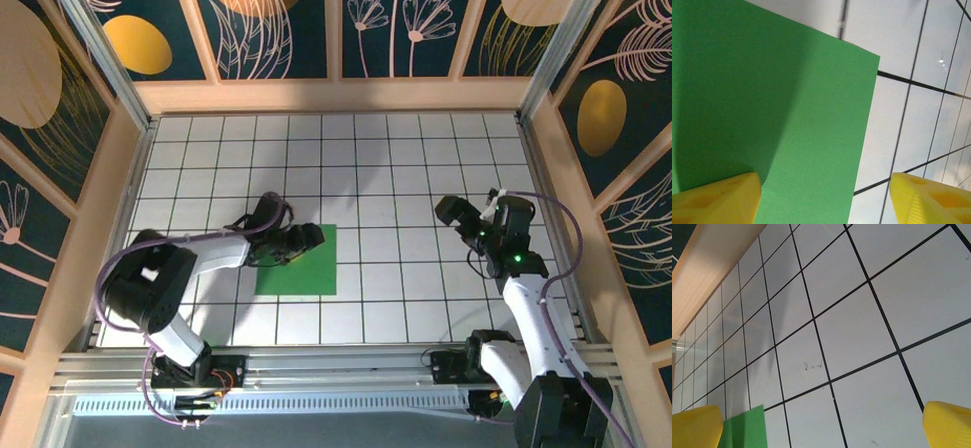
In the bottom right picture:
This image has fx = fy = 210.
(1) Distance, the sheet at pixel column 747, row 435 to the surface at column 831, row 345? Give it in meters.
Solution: roughly 0.247 meters
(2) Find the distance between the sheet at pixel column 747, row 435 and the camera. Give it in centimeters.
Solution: roughly 38.0 centimeters
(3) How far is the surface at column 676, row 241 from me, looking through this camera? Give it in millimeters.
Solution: roughly 497 millimeters
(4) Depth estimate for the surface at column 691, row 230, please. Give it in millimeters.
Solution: roughly 483 millimeters
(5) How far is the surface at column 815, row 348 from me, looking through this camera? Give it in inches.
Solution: roughly 12.1 inches
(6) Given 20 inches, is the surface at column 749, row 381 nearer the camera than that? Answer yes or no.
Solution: yes
